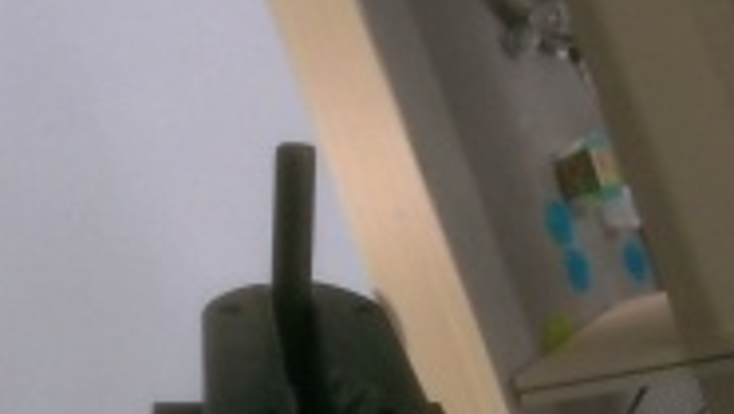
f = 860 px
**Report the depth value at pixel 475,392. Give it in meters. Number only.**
0.41

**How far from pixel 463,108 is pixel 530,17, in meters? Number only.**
0.42

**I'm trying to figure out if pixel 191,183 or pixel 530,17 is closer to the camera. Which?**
pixel 191,183

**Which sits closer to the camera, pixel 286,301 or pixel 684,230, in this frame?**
pixel 286,301

